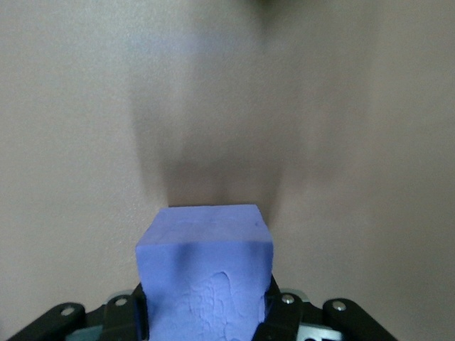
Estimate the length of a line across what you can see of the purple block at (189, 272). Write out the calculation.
Real span ≈ 5.5 cm
Edge pixels: (138, 272), (271, 272)
Span in pixels = 271 - 138 = 133 px
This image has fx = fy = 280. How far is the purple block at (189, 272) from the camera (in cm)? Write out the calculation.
Distance = focal length * real span / span in pixels = 280 * 5.5 / 133 = 11.6 cm
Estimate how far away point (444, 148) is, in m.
0.190
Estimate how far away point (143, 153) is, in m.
0.173
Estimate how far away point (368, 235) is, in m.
0.204
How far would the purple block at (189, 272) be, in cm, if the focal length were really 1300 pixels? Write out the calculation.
Distance = focal length * real span / span in pixels = 1300 * 5.5 / 133 = 53.8 cm
